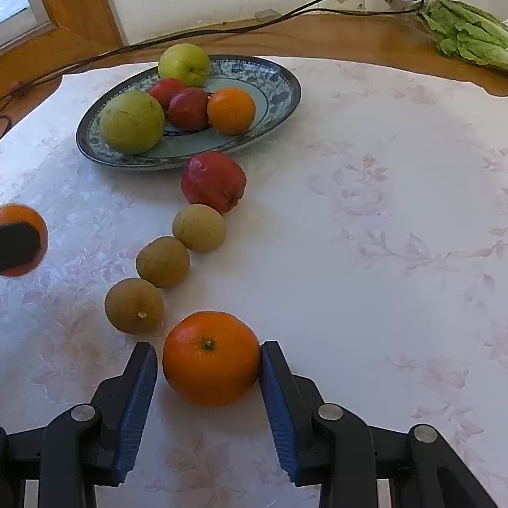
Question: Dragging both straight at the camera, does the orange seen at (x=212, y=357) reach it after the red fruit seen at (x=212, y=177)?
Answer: no

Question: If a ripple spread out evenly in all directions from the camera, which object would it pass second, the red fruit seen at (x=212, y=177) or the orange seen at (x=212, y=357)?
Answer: the red fruit

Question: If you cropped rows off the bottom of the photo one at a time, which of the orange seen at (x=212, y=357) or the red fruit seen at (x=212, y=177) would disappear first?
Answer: the orange

